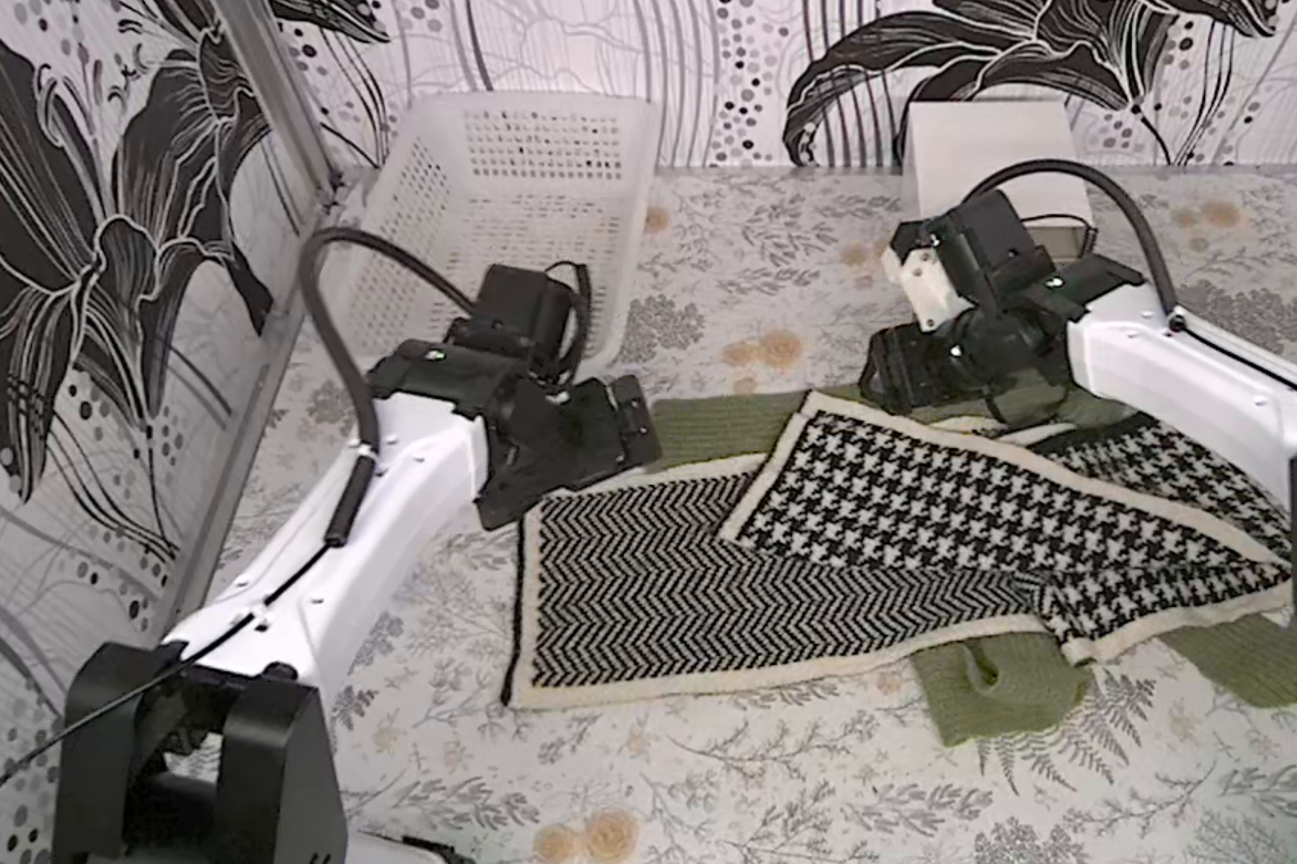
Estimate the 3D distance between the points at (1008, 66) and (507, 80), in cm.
52.9
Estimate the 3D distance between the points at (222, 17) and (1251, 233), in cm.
105.5
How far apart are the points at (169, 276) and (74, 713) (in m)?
0.65
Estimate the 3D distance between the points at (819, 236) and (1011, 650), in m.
0.48
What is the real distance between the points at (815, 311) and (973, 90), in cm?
30.3
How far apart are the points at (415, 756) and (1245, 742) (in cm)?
63.2
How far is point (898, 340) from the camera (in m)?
0.85
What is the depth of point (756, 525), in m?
0.94
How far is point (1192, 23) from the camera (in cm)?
113.5
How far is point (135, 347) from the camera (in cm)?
94.0
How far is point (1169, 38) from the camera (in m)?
1.15
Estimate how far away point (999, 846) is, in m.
0.81
